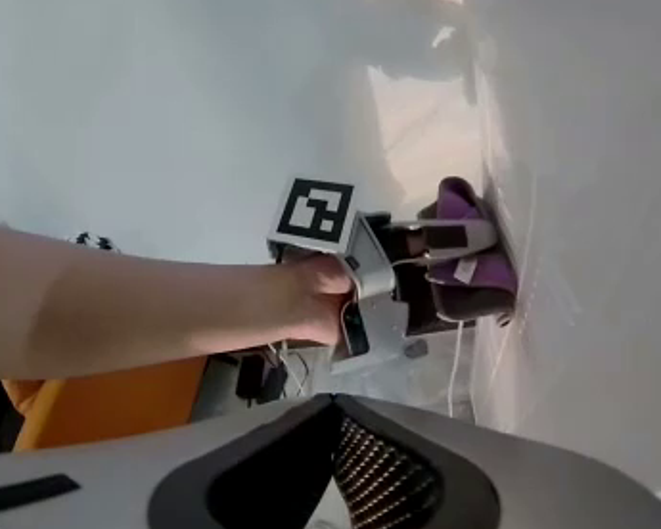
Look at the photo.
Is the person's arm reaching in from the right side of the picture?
No, it comes in from the left.
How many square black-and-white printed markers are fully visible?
There is one square black-and-white marker.
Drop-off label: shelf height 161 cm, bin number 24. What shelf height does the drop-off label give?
The label gives a shelf height of 161 cm.
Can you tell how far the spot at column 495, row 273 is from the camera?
22.6cm
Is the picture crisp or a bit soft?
The picture is a bit soft, with fine details blurred.
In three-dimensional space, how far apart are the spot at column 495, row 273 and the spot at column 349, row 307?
12.8cm
